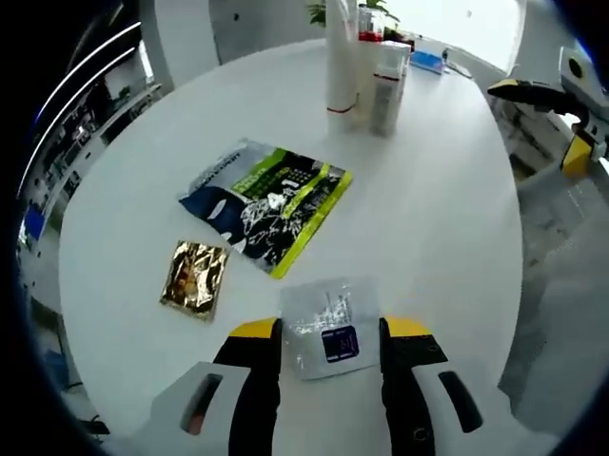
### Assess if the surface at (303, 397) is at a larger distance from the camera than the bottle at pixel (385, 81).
no

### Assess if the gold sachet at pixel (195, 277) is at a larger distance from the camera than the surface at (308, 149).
no

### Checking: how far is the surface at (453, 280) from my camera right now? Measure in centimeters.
The depth is 13.6 cm.

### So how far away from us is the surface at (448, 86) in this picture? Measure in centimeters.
39.9 cm, roughly.

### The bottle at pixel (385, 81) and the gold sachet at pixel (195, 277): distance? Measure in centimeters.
They're about 25.9 cm apart.

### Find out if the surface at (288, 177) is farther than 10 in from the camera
no

